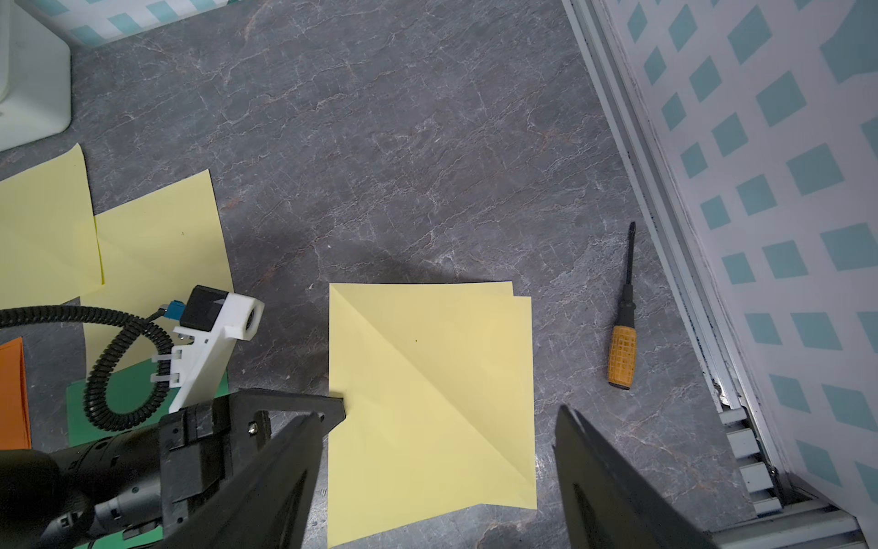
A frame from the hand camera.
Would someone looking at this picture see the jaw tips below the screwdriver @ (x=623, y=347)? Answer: Yes.
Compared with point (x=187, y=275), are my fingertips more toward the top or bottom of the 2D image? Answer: The fingertips are closer to the bottom edge than point (x=187, y=275).
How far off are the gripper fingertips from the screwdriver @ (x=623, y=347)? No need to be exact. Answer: The fingertips are 28 cm from the screwdriver.
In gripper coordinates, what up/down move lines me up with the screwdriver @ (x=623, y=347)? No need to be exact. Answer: You'd move 11 cm down.
